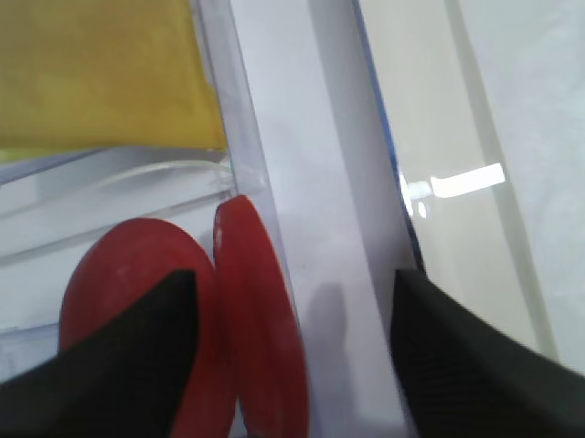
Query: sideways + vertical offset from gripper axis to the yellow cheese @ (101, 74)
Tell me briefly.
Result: It's 6.2cm to the left and 5.5cm up.
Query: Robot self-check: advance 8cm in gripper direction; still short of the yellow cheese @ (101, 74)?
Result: no
